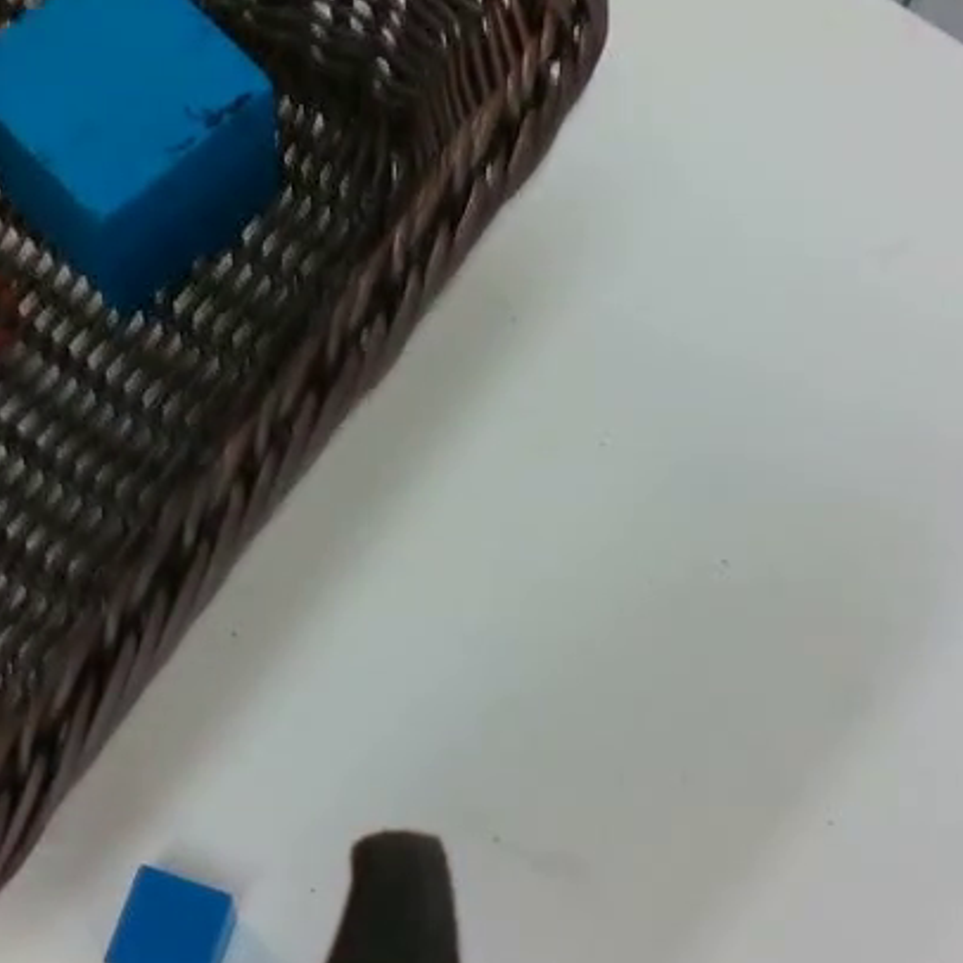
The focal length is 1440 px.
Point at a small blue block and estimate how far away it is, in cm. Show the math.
Pixel: (174, 930)
Endpoints: (120, 920), (223, 957)
Span in pixels = sqrt((223 - 120)^2 + (957 - 920)^2) = 109 px
Real span: about 3.0 cm
Distance from the camera = focal length * real span / span in pixels = 1440 * 3.0 / 109 = 39.6 cm
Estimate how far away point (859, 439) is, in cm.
50.7
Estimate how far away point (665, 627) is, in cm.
47.5
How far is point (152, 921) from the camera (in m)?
0.404
